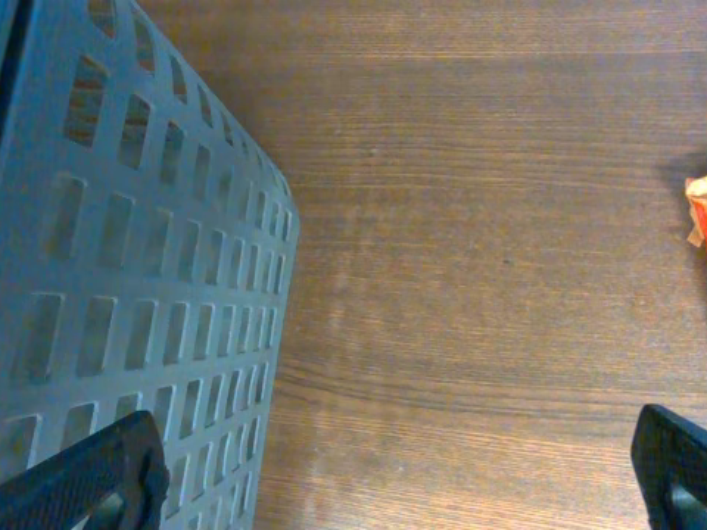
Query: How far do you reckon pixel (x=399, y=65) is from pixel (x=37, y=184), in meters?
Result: Approximately 0.309 m.
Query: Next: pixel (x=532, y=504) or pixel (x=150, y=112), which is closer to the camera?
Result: Pixel (x=150, y=112).
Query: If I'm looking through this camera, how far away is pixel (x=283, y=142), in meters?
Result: Approximately 0.407 m.
